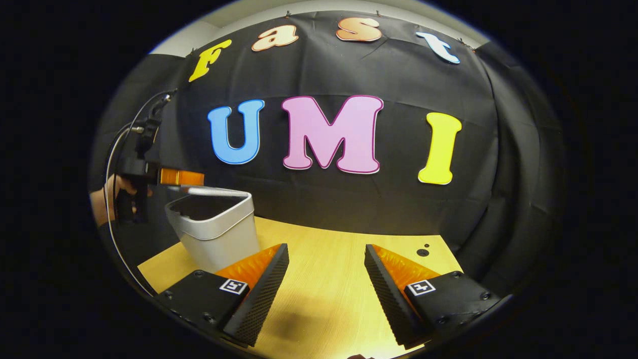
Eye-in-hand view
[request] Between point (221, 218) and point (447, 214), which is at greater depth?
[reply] Point (447, 214)
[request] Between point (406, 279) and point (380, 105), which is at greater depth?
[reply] Point (380, 105)
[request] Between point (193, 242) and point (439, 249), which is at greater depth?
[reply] Point (439, 249)
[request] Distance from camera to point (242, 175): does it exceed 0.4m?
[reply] Yes
